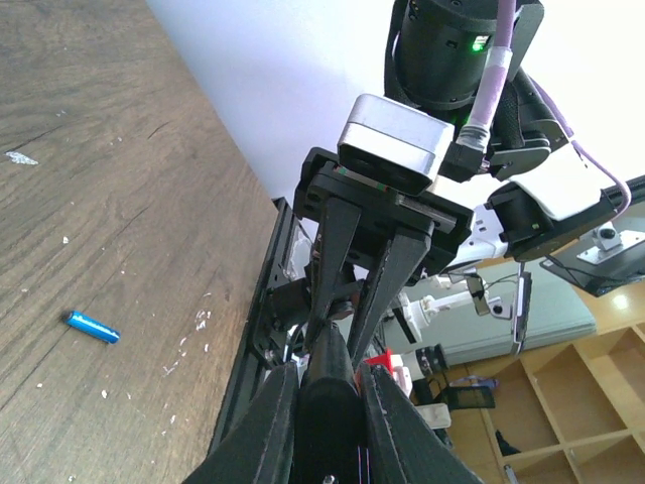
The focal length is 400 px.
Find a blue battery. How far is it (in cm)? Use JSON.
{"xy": [77, 320], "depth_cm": 29.6}
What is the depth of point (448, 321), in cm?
347.7
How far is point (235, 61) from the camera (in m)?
0.69
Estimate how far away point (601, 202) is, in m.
0.43
